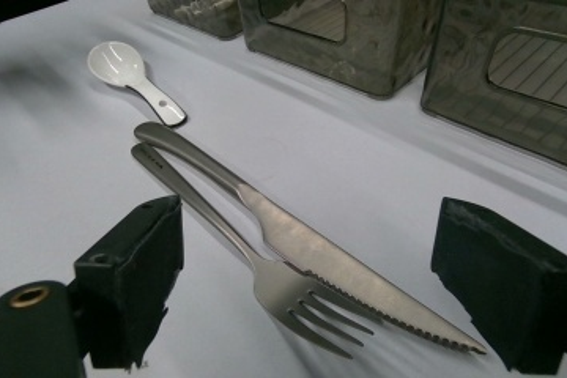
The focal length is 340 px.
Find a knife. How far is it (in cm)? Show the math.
Pixel: (317, 255)
Edge pixels: (293, 265), (316, 231)
Span in the image = sqrt((316 - 293)^2 + (265 - 231)^2) = 41 px
Physical span: about 2.0 cm
Depth = focal length * physical span / span in the image = 340 * 2.0 / 41 = 16.6 cm
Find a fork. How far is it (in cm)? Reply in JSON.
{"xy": [289, 292], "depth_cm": 14.7}
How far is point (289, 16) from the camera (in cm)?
34.4
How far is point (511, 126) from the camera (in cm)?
18.4
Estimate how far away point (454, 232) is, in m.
0.087
